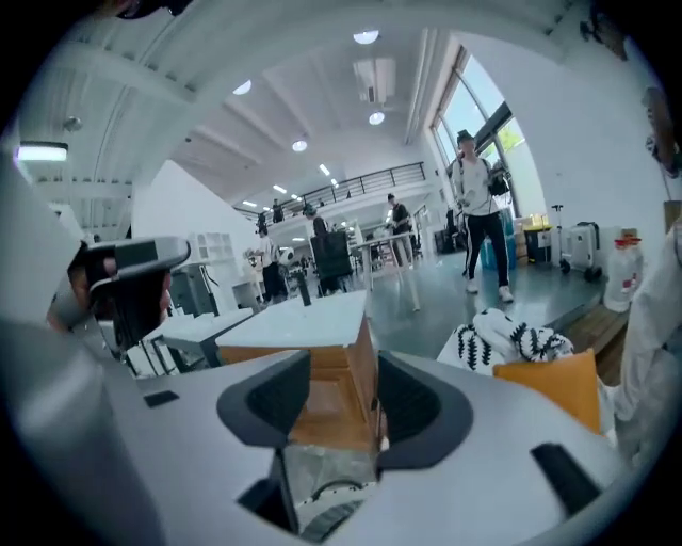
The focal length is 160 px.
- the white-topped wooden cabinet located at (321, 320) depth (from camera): 0.585 m.
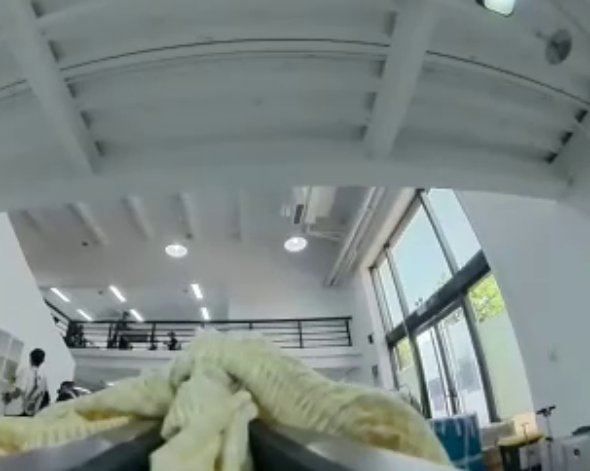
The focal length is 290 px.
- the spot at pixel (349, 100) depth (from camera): 1.895 m.
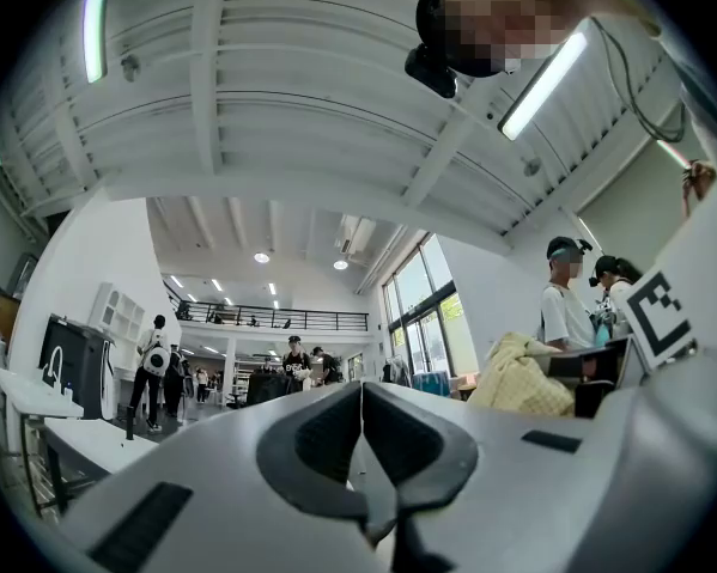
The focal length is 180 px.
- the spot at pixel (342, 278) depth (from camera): 8.122 m.
